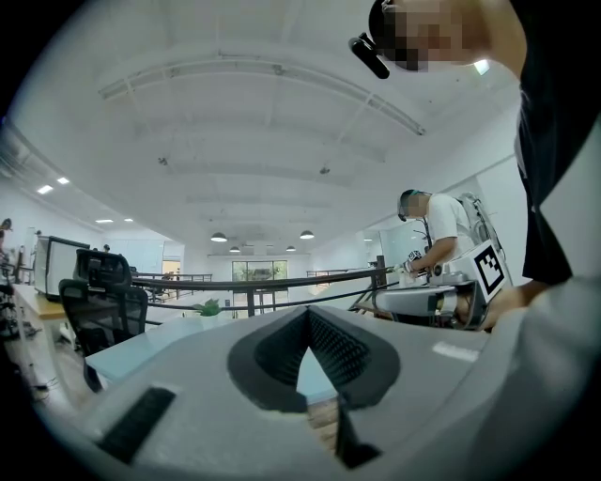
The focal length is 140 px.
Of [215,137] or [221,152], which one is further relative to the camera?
[221,152]

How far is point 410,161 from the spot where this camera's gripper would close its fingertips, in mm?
3806

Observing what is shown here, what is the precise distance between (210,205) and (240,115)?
354.8cm

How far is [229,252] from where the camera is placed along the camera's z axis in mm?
6152

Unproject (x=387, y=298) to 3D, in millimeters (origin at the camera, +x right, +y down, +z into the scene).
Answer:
(107, 77, 162)

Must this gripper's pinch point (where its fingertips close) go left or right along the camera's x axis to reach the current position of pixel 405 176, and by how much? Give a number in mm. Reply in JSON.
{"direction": "right", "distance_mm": 2311}

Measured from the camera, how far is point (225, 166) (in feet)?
10.464

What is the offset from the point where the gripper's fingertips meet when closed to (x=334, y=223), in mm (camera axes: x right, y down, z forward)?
(1199, -695, 5523)

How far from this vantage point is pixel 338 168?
3678mm

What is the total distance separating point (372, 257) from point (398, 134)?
4.449 meters

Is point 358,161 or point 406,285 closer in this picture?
point 406,285

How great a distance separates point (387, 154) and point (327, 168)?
187.0 cm

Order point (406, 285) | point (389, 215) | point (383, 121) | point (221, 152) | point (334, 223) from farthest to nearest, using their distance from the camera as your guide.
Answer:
1. point (334, 223)
2. point (389, 215)
3. point (221, 152)
4. point (383, 121)
5. point (406, 285)

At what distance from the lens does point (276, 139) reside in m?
2.574

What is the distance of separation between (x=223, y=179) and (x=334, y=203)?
405.6 centimetres

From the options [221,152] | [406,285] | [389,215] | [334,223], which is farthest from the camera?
[334,223]

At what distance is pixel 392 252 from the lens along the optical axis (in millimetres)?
5028

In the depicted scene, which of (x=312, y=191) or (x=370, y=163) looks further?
(x=312, y=191)

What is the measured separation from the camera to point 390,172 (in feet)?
10.094

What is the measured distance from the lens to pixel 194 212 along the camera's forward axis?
4.630 meters

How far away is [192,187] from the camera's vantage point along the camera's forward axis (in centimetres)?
361.0

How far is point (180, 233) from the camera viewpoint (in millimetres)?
4131

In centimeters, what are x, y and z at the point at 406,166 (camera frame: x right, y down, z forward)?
(232.0, -165.9, 264.9)

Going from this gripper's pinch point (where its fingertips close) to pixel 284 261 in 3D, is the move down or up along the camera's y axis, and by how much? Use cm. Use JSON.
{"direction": "down", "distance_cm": 99.7}

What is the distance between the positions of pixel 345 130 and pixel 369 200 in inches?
83.82

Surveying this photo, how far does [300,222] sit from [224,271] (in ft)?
13.751

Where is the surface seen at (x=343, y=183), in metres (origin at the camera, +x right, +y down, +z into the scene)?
(1.228, -1.774, 4.300)
